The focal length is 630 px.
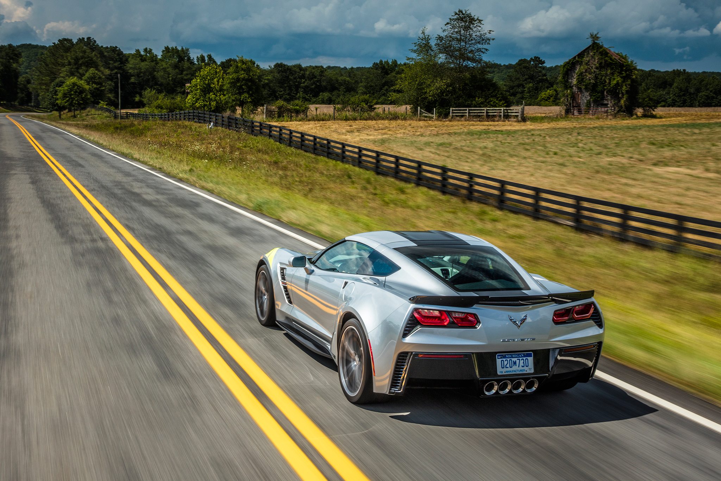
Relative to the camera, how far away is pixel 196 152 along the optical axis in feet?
107

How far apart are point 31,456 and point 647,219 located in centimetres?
1377

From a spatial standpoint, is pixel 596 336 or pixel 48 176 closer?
pixel 596 336

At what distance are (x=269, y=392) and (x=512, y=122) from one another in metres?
58.9

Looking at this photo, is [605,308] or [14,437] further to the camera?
[605,308]

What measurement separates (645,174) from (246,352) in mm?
26980

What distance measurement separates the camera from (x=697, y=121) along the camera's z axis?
5347 centimetres

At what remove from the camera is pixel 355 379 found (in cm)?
478

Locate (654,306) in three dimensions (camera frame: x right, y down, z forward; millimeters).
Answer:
(4431, 988, 9430)

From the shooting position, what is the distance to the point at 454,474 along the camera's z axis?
3.72 meters

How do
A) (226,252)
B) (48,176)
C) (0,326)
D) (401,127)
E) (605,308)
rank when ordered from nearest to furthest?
(0,326) → (605,308) → (226,252) → (48,176) → (401,127)

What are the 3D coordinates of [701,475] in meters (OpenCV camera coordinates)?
(2.09, 1.44, 3.82)

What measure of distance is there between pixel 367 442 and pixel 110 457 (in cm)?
160

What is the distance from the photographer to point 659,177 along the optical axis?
1093 inches

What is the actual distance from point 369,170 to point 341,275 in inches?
916

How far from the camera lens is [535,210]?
713 inches

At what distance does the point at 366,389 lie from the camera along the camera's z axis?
455cm

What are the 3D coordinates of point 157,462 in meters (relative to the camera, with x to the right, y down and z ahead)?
(-1.22, 1.33, 3.77)

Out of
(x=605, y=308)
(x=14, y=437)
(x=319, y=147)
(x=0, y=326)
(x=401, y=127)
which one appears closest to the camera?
(x=14, y=437)

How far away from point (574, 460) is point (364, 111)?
69755mm

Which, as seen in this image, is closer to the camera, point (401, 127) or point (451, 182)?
point (451, 182)

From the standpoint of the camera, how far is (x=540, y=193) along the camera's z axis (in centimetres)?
1806

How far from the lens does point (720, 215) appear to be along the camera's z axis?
1978cm
